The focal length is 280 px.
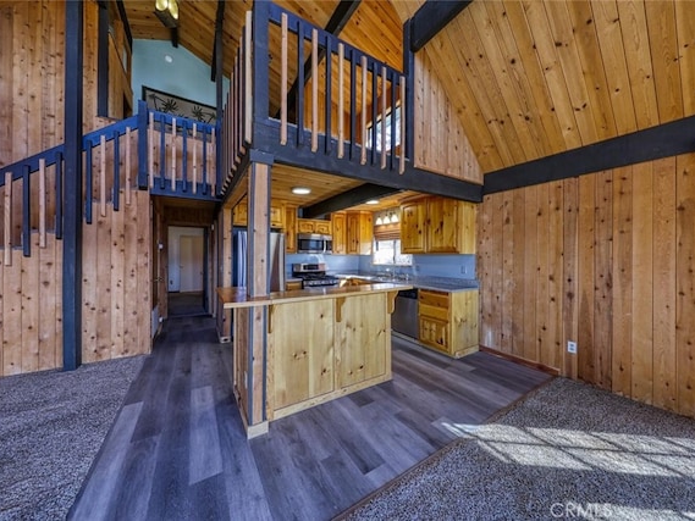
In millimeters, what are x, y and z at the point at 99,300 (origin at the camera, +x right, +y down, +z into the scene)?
(-3086, 502, 3483)

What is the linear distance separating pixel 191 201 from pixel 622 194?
559 cm

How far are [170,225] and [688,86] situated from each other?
7.52 m

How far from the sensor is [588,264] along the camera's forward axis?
9.52 feet

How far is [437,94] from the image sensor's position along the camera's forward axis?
3337mm

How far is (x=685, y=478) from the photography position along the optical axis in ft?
5.45

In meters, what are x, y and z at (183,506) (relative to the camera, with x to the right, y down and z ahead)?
(-0.86, 1.30, 1.47)

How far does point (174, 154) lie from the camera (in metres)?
3.65

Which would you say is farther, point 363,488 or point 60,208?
point 60,208

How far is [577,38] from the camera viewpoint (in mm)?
2297

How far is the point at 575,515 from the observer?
1435 mm

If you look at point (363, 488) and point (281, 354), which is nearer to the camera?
point (363, 488)

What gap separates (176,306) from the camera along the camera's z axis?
22.3 feet

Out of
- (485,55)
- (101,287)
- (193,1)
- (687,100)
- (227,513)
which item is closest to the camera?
(227,513)

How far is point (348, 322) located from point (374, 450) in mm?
1059

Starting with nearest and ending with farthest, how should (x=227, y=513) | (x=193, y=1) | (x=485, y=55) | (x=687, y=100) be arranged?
1. (x=227, y=513)
2. (x=687, y=100)
3. (x=485, y=55)
4. (x=193, y=1)

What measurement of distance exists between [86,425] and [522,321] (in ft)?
14.5

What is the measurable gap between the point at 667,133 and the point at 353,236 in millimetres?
4476

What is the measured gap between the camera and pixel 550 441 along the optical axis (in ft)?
6.57

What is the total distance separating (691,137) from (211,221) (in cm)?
675

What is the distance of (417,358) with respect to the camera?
11.8ft

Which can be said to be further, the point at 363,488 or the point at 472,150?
the point at 472,150

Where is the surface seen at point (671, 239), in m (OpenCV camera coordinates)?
(2.82, -0.18, 2.39)
